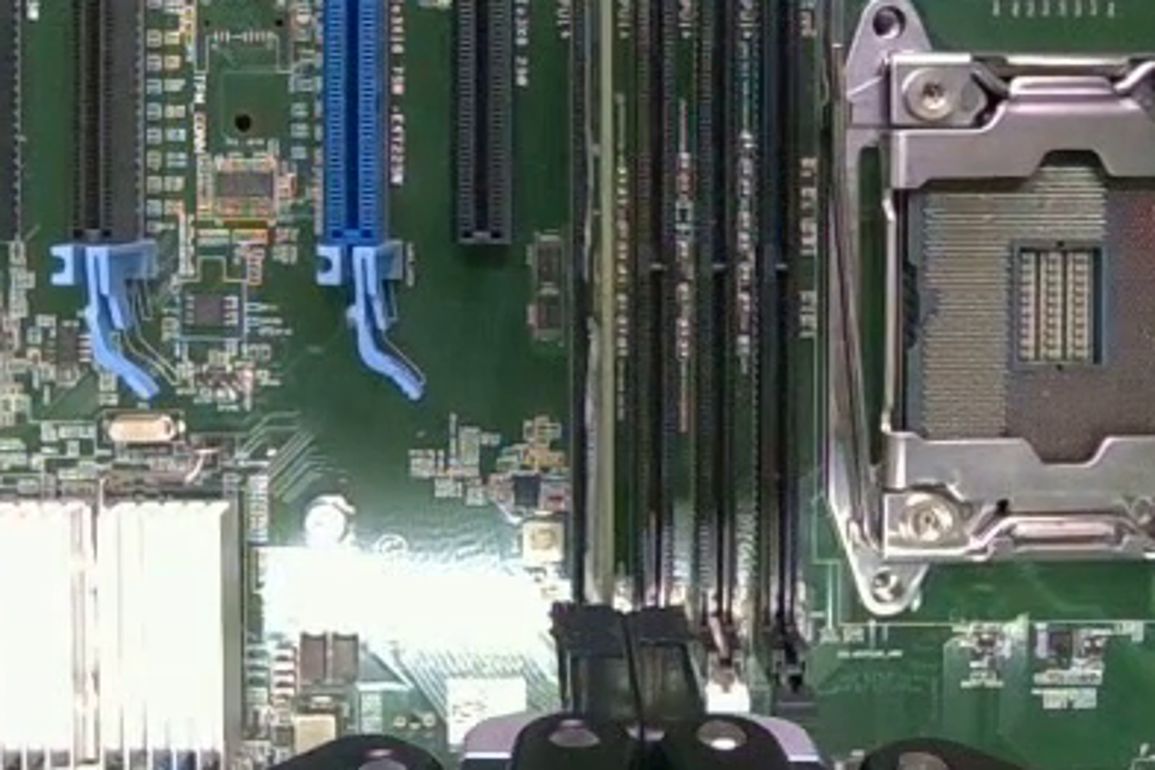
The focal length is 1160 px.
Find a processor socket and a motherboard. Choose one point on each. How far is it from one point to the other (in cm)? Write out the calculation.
Processor socket: pixel (1062, 339), depth ≈ 19.3 cm
Motherboard: pixel (436, 69), depth ≈ 19.3 cm
Offset across the image ≈ 11.4 cm
Depth offset = 19.3 - 19.3 = 0.0 cm
Straight-line distance = √(offset across the image² + depth offset²) = √(11.4² + 0.0²) = 11.4 cm
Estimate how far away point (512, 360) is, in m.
0.193
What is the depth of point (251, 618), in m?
0.192
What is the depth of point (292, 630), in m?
0.193
